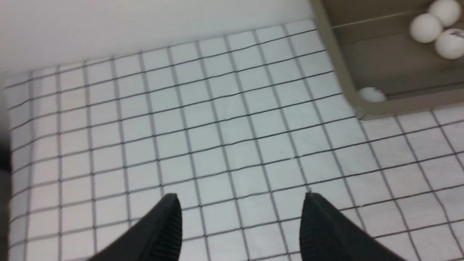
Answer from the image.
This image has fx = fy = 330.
Give me the width of the ball at column 426, row 28, please. Measure in millimeters. Leave out the unit.
Answer: 41
